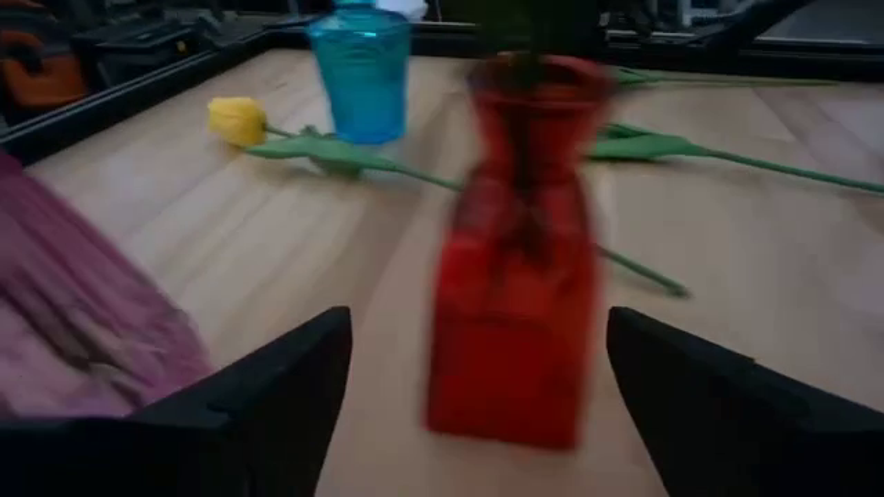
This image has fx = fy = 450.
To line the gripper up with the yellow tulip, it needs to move 15.5 cm to the left.
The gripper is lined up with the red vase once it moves 1.0 cm to the right and 0.6 cm up.
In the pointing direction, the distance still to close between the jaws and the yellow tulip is 22.6 cm.
